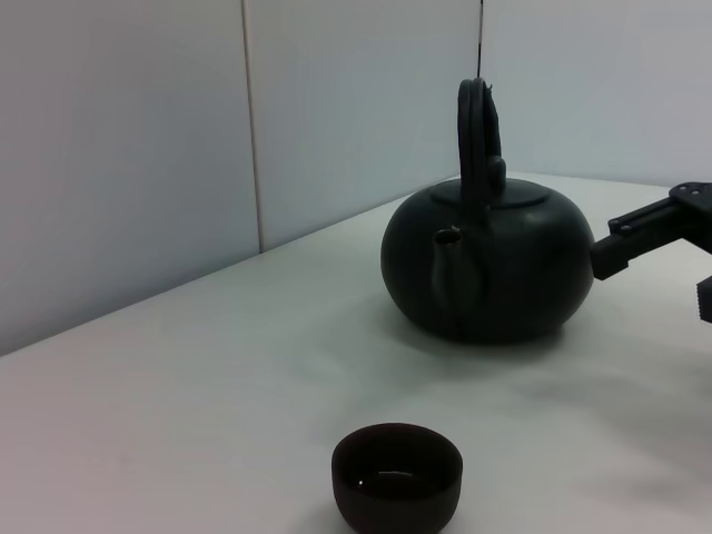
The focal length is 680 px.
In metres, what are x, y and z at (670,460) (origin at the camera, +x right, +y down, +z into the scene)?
(0.144, 0.085, 0.306)

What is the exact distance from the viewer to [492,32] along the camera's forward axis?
0.818 meters

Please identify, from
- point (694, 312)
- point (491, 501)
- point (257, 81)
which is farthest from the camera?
point (257, 81)

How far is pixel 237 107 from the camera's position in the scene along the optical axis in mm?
543

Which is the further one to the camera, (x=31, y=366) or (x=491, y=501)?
(x=31, y=366)

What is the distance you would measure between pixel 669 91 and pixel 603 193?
0.409 ft

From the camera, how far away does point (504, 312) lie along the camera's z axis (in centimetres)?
38.8

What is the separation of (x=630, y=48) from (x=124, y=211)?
566 mm

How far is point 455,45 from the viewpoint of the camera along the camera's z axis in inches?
30.77

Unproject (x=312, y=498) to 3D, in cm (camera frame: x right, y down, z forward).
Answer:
(-1.5, 9.7, 28.9)

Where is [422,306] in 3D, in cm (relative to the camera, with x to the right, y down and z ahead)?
(4.5, 2.2, 41.0)

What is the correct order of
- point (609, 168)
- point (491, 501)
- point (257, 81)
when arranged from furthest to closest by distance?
point (609, 168) > point (257, 81) > point (491, 501)

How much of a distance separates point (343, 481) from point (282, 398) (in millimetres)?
114

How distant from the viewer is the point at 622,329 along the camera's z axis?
1.415 ft

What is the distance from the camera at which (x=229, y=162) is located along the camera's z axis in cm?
54.9

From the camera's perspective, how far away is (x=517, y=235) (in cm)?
37.7

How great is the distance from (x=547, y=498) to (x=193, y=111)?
369 millimetres

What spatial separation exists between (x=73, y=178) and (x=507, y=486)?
32.9 cm

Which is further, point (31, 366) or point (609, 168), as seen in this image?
point (609, 168)

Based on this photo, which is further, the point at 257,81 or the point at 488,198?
the point at 257,81

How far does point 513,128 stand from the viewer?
0.843m

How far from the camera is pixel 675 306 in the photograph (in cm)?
46.2

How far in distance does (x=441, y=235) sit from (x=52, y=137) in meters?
0.252
